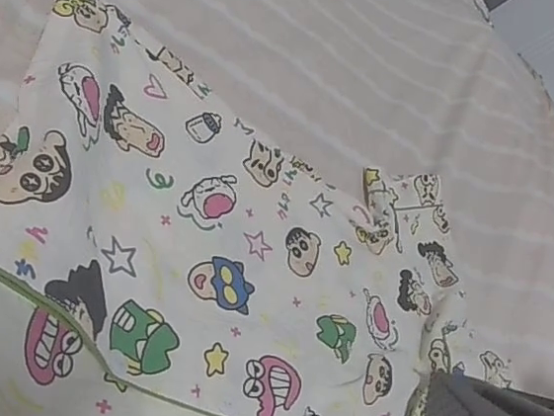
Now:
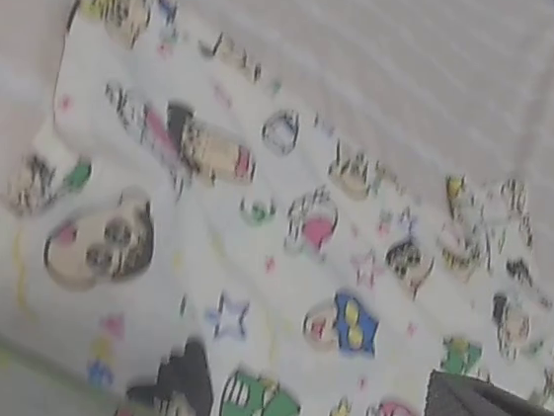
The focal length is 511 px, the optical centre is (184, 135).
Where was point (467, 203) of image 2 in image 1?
[381, 191]
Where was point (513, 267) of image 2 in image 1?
[424, 248]
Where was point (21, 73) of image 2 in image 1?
[4, 80]
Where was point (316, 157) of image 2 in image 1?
[232, 150]
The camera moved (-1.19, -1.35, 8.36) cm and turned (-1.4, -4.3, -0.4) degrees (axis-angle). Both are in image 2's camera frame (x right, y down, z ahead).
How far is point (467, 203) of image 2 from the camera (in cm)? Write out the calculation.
Same point in image 1: (381, 191)
Lens distortion: too large to triangulate
Depth ≈ 44.9 cm
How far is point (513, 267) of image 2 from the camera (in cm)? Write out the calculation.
Same point in image 1: (424, 248)
Lens distortion: too large to triangulate
Depth ≈ 44.5 cm
